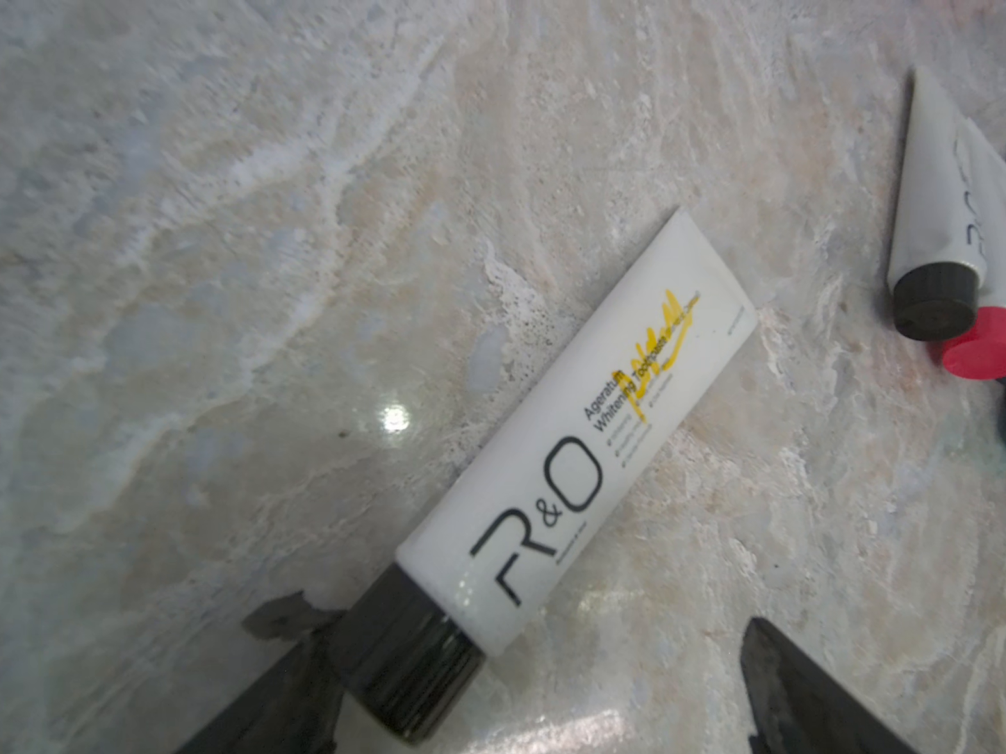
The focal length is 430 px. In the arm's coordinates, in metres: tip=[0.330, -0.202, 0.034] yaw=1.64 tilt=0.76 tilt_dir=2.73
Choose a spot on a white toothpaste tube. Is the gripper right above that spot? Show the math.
White toothpaste tube: pixel (477, 569)
Where the gripper would land: (523, 608)
Gap right in the image ≈ -0.012 m
Gap up in the image ≈ 0.011 m
Image right, in the arm's axes = (cos(yaw), sin(yaw)) = (cos(1.64), sin(1.64)) = (-0.069, 0.998)
Image up, in the arm's axes = (-sin(yaw), cos(yaw)) = (-0.998, -0.069)
Move = gap right · image right + gap up · image up = -0.012 · (-0.069, 0.998) + 0.011 · (-0.998, -0.069) = (-0.010, -0.013) m
Goal = tip + move = (0.330, -0.202) + (-0.010, -0.013) = (0.320, -0.215) m
Distance to move = √((-0.010)² + (-0.013)²) = 0.016 m
Lined up (within 0.02 m)? 0.016 < 0.02, so yes
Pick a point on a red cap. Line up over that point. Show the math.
Red cap: pixel (985, 353)
Where the gripper would land: (523, 608)
Gap right in the image ≈ 0.214 m
Gap up in the image ≈ 0.081 m
Image right, in the arm's axes = (cos(yaw), sin(yaw)) = (cos(1.64), sin(1.64)) = (-0.069, 0.998)
Image up, in the arm's axes = (-sin(yaw), cos(yaw)) = (-0.998, -0.069)
Move = gap right · image right + gap up · image up = 0.214 · (-0.069, 0.998) + 0.081 · (-0.998, -0.069) = (-0.096, 0.208) m
Goal = tip + move = (0.330, -0.202) + (-0.096, 0.208) = (0.234, 0.006) m
Distance to move = √((-0.096)² + 0.208²) = 0.229 m
Lined up already (within 0.02 m)? 0.229 ≥ 0.02, so no
